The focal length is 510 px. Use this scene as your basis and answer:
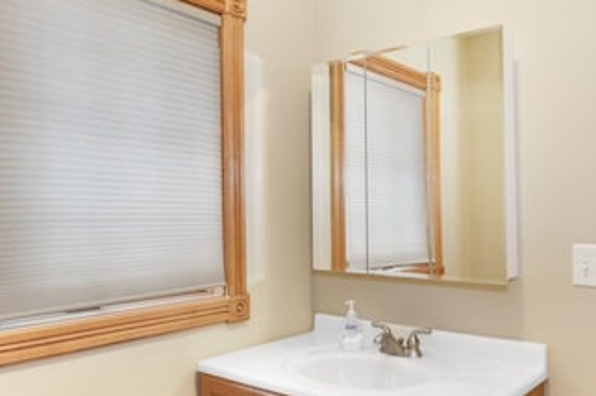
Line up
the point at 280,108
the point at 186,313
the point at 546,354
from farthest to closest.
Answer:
the point at 280,108
the point at 186,313
the point at 546,354

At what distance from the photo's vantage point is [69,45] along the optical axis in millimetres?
1521

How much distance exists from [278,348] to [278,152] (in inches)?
28.1

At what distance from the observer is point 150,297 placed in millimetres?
1631

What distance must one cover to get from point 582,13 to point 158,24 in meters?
1.25

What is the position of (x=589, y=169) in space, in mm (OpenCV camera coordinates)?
(832, -85, 1352)

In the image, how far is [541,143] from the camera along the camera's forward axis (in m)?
1.46

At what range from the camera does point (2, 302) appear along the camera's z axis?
1.39 meters

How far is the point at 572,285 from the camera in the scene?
1361 millimetres

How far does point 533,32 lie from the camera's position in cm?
149

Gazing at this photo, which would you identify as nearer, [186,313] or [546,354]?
[546,354]

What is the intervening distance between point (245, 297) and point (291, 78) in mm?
840

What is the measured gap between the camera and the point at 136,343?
159 centimetres

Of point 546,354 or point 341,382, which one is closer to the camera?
point 546,354

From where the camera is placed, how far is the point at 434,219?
165cm

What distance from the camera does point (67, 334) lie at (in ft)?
4.78

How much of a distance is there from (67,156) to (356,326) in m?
1.02

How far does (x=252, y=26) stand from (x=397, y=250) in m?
0.94

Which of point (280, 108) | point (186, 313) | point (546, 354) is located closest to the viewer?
point (546, 354)

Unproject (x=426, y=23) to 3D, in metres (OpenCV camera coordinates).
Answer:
(0.45, -0.60, 1.76)

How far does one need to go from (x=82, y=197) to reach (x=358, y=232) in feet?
2.81

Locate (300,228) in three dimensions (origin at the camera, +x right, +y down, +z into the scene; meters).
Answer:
(0.03, 0.12, 2.04)
